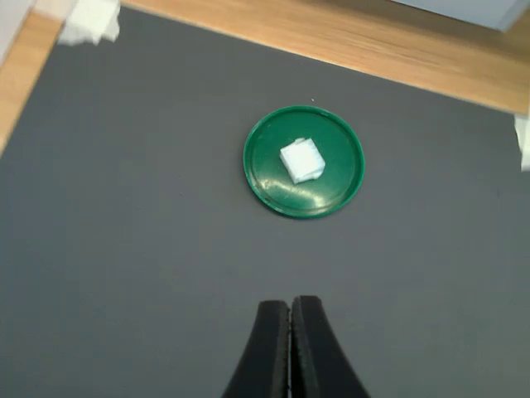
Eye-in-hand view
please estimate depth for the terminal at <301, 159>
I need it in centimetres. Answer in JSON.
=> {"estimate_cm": 36.4}
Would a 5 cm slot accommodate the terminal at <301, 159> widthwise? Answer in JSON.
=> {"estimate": true}
